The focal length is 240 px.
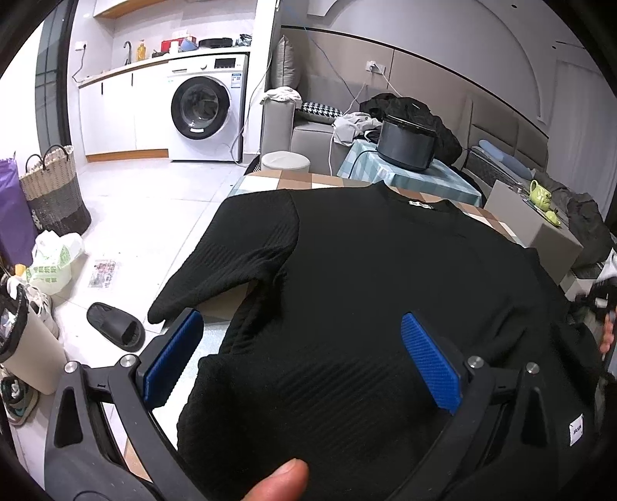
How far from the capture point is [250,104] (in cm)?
167.1

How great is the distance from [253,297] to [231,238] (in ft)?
0.345

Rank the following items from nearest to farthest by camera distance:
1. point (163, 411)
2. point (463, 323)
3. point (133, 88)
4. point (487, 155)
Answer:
point (163, 411) < point (463, 323) < point (133, 88) < point (487, 155)

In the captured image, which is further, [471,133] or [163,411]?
[471,133]

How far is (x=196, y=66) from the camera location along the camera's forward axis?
1.387 m

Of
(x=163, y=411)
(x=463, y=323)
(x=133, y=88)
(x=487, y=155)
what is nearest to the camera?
(x=163, y=411)

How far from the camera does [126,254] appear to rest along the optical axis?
3.139 ft

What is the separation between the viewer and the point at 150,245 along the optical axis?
104.5 cm

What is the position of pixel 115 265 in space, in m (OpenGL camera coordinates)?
(-0.904, -0.113, -0.886)

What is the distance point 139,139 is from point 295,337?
2.399 meters

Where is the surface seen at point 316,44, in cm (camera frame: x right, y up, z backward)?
(14.3, 187.6, -165.3)

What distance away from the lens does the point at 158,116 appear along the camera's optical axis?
161.4 centimetres

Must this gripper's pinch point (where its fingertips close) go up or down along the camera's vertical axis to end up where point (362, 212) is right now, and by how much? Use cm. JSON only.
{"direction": "up", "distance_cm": 9.2}

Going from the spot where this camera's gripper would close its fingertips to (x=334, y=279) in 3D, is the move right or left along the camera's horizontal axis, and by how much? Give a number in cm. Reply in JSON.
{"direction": "right", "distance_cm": 4.3}

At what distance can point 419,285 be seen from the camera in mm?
312

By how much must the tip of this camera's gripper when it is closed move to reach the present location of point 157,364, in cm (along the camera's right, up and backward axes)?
(-4.9, -0.7, 6.8)

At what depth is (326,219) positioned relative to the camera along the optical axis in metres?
0.399

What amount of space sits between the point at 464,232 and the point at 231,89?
1.876 metres

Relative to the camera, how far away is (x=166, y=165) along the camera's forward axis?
184.3 cm

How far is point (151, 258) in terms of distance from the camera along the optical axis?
0.974 m

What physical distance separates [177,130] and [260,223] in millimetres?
1852

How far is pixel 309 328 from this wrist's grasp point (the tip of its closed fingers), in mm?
121

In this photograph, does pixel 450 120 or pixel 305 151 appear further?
pixel 450 120

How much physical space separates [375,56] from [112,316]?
9.087ft

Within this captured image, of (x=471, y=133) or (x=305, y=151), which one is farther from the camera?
(x=471, y=133)

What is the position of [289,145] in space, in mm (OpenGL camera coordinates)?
(-86, 692, -1603)

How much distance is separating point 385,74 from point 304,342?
2.531 metres
